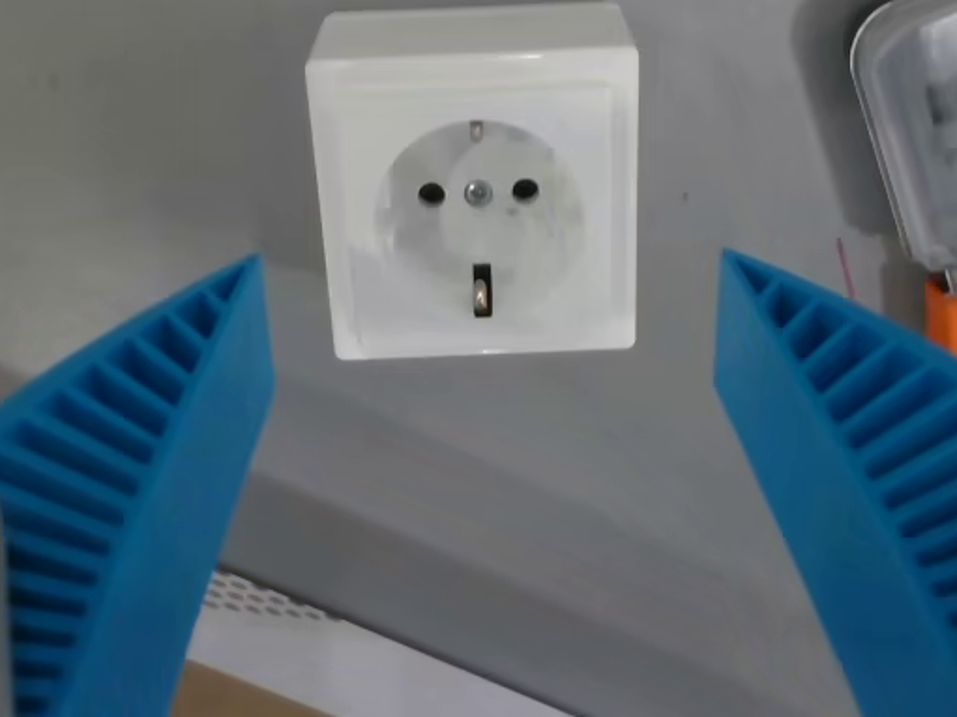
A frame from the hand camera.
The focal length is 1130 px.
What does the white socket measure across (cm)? 6.0 cm.
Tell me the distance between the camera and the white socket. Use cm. 22.2 cm.
